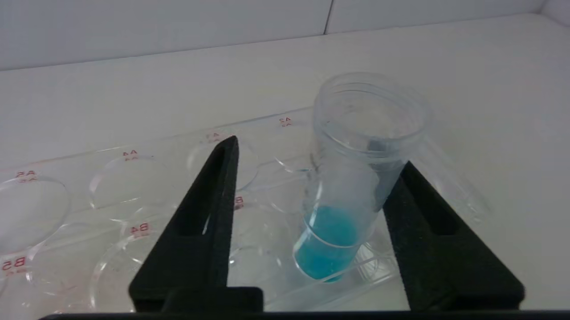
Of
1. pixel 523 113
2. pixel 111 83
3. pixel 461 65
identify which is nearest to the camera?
pixel 111 83

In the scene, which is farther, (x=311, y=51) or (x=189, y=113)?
(x=311, y=51)

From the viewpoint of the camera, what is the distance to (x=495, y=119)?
0.925ft

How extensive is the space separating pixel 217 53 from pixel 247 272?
0.216m

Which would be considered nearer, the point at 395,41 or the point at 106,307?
the point at 106,307

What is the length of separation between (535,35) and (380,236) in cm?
43.6

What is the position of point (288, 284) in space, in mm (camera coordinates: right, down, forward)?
(4, 73, 164)

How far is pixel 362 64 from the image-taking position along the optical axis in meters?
0.309

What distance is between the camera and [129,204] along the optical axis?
17.9 cm

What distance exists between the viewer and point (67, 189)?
0.598 feet

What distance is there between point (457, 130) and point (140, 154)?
0.272 meters

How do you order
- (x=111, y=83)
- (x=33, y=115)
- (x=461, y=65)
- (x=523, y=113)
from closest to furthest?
(x=33, y=115)
(x=111, y=83)
(x=523, y=113)
(x=461, y=65)

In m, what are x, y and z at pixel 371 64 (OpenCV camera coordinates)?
(0.097, -0.102, 0.311)

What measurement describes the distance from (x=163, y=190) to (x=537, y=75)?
433 millimetres

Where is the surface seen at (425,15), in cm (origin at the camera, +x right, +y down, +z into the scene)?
(19.2, -19.1, 38.1)

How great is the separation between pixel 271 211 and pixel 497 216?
171 millimetres

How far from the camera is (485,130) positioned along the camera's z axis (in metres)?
0.270

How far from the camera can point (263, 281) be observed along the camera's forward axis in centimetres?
16.2

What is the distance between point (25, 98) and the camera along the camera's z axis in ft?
0.729

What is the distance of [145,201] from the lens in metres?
0.181

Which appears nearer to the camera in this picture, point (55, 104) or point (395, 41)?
point (55, 104)

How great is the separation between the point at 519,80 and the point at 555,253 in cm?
22.1

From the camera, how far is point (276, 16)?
30.3 centimetres
